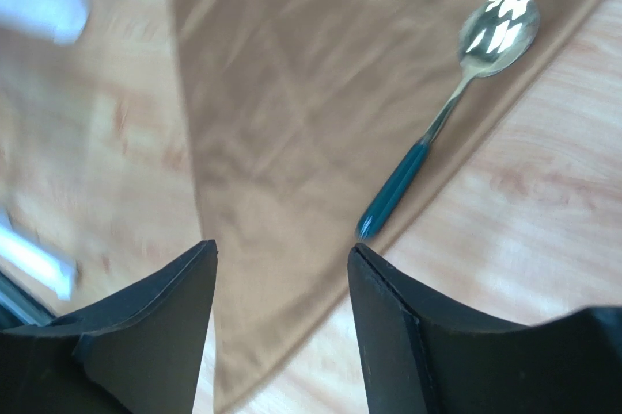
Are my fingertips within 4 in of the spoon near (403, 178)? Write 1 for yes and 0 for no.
0
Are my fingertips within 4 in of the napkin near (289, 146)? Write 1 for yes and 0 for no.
0
